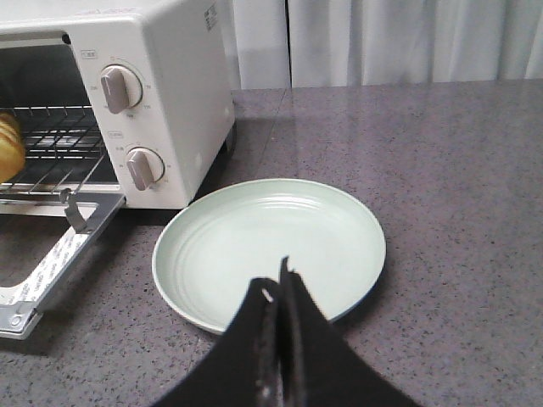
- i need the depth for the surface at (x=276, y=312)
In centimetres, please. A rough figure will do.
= 9
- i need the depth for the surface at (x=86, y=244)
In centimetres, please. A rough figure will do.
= 36
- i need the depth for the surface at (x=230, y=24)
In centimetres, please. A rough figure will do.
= 69
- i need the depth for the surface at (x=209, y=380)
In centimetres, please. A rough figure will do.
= 7
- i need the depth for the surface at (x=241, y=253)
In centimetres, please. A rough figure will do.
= 38
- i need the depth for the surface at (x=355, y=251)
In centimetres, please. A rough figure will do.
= 36
